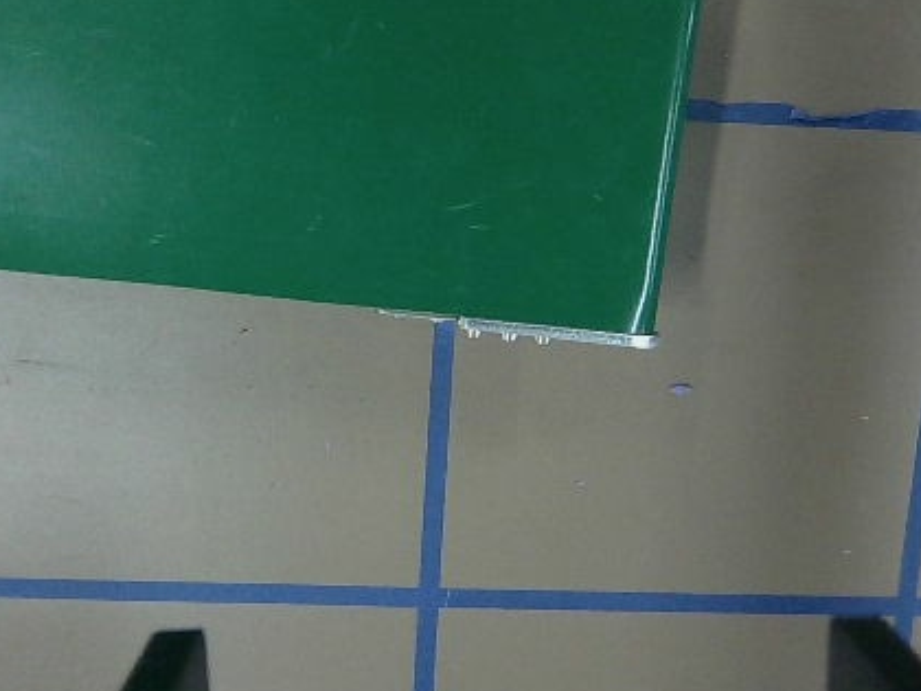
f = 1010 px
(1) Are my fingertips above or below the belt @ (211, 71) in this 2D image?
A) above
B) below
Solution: B
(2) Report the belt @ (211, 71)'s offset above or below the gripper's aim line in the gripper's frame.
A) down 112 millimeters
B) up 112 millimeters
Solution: B
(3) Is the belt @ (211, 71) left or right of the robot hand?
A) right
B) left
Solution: B
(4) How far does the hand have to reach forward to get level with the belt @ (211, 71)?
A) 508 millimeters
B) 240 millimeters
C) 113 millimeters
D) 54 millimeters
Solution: B
